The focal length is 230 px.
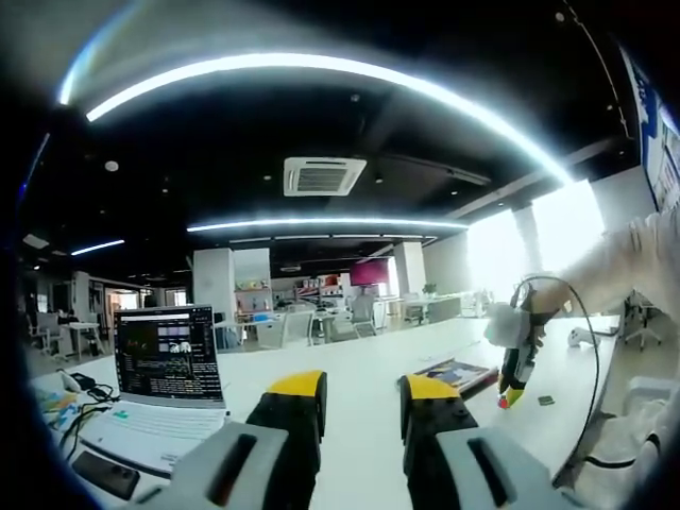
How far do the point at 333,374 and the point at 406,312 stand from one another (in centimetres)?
426.1

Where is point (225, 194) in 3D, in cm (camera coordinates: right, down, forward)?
(-185.9, -109.2, 274.1)

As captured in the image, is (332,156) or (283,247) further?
(283,247)

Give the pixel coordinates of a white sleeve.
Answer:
[627,266]

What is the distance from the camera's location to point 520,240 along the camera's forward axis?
345.4cm

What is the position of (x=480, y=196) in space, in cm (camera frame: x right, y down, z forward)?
(229.6, -136.0, 349.4)

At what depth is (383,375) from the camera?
2.032 feet

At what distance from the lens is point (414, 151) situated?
8.124 feet

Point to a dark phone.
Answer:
[104,470]

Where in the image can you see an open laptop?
(168,374)

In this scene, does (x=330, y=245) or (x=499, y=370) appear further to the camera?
(x=330, y=245)

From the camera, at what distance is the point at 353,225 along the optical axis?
4455 millimetres

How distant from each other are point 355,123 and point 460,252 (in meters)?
3.779

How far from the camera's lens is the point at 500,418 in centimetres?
26.9

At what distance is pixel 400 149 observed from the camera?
2422 mm

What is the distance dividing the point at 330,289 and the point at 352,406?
4.162 m

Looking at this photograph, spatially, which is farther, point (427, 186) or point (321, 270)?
point (321, 270)

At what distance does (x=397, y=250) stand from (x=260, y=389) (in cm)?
465.1

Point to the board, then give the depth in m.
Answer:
(459, 374), 0.472 m

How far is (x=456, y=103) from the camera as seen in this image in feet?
4.817

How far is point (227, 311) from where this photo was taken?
4.271 metres
